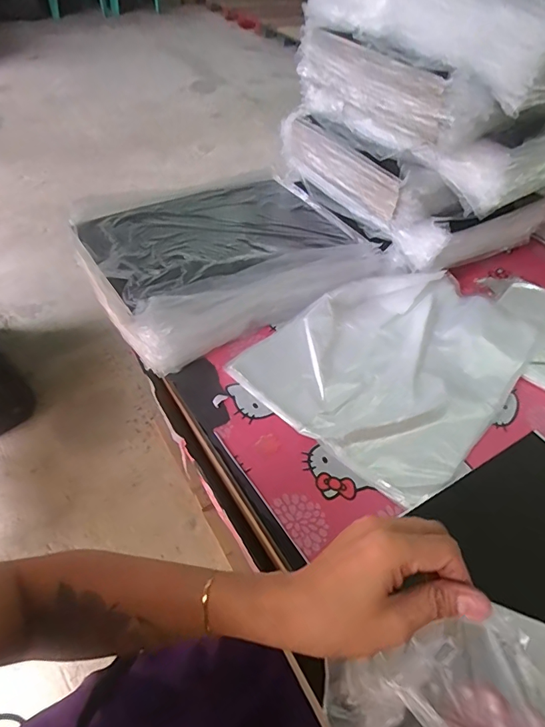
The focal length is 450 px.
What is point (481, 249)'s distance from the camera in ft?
2.49

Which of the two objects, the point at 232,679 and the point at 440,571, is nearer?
the point at 440,571

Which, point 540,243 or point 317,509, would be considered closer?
point 317,509

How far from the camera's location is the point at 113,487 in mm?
1417

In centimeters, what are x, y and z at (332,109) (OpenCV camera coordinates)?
(10.3, -43.2, 76.2)

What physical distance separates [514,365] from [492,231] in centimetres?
23.6

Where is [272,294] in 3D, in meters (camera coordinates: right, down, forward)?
(0.000, -0.097, 0.631)

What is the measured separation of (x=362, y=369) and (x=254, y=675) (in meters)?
0.40

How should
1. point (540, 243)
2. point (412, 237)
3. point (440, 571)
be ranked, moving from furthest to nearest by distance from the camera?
point (540, 243), point (412, 237), point (440, 571)

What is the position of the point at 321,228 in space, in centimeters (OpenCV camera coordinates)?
(8.3, -22.8, 75.4)

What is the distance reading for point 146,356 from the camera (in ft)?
1.86

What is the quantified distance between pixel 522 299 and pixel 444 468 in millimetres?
386

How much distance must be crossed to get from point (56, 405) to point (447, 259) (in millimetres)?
1430

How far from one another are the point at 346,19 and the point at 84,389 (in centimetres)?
142.9

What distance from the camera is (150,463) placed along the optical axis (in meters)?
1.49

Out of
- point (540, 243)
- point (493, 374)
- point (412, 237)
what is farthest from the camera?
point (540, 243)

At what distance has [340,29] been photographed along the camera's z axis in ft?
2.18

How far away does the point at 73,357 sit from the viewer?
5.779 feet

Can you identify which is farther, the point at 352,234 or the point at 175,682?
the point at 352,234

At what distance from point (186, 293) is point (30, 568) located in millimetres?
343

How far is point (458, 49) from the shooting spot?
564 mm

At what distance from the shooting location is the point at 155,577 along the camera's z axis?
0.33 meters

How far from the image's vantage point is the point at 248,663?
539mm
